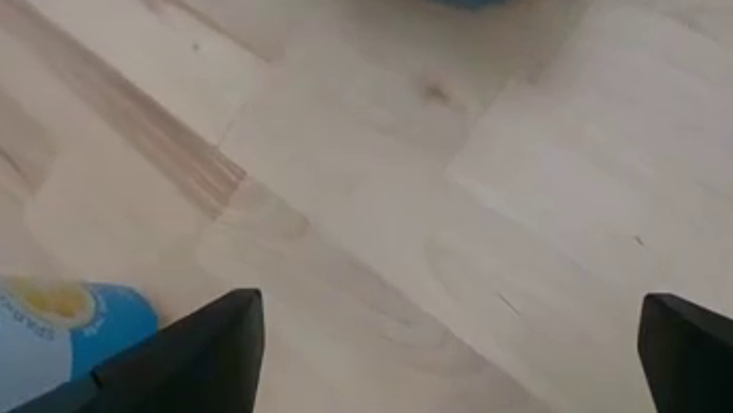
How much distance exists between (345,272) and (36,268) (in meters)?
0.17

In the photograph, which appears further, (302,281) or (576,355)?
(302,281)

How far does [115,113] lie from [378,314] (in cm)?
17.1

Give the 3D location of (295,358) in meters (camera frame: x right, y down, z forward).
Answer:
(-0.029, 0.062, 0.276)

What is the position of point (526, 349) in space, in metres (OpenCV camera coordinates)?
(0.058, 0.052, 0.241)

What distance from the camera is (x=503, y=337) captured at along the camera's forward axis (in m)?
0.24

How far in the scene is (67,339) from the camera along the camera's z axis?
0.805ft

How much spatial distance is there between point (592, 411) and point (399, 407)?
71mm

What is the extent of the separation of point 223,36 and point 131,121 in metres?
0.06

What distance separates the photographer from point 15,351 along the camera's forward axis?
8.86 inches

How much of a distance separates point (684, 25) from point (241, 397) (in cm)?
21.5

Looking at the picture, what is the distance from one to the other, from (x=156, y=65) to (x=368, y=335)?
0.17 m

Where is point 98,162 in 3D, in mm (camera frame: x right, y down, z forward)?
(-131, -22, 334)

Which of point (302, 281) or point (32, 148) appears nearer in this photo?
point (302, 281)

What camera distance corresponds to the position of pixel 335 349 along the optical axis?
270 millimetres

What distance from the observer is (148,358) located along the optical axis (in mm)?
79

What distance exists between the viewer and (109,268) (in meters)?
0.32

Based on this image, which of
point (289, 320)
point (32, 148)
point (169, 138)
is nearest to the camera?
point (289, 320)

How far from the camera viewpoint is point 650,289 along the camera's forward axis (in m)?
0.23

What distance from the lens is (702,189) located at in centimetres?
22.6

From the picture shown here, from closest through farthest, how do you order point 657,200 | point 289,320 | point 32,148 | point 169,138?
point 657,200
point 289,320
point 169,138
point 32,148

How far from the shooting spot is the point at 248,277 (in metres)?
0.29

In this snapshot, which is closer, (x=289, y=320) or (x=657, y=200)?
(x=657, y=200)
